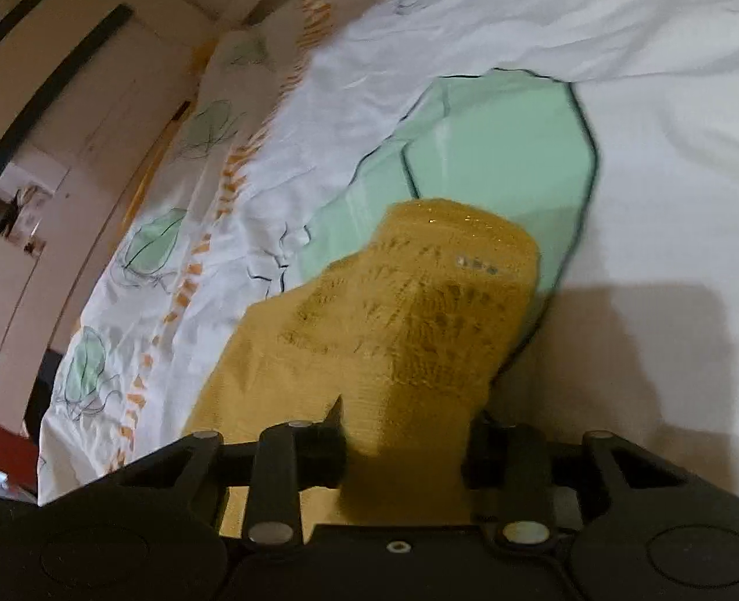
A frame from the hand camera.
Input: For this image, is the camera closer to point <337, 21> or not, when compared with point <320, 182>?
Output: no
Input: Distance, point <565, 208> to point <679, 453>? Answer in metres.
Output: 0.093 m
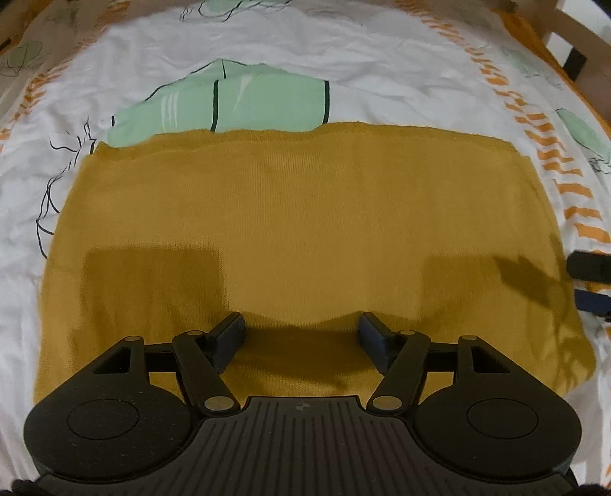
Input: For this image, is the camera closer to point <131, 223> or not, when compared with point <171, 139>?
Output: yes
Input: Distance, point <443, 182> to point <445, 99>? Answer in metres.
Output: 0.135 m
